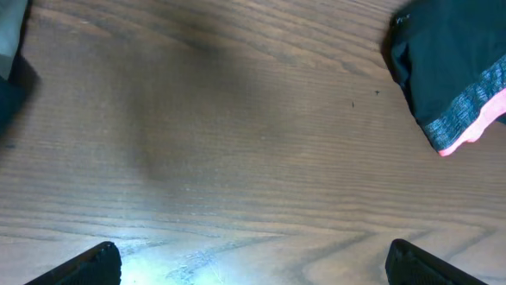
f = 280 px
Relative to the gripper, the dark garment near (455, 35) is on the right.
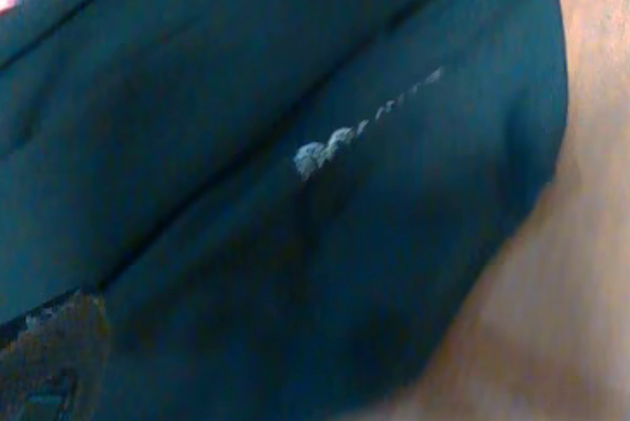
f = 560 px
Relative to the gripper, the dark garment near (236, 139) is on the left.
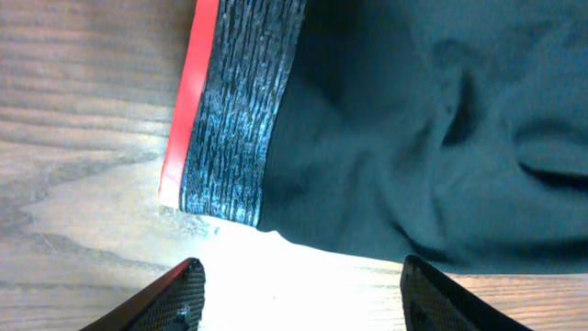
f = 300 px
Relative to the gripper, the dark cloth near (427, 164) is on the right.
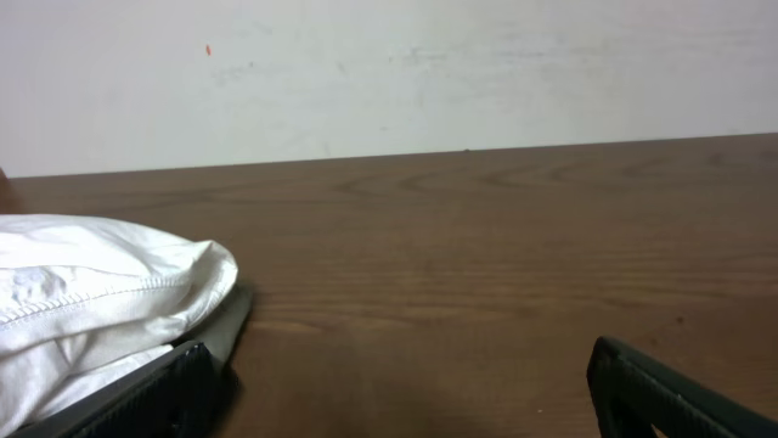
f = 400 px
Relative to the gripper, the white garment near (112, 285) is on the left.
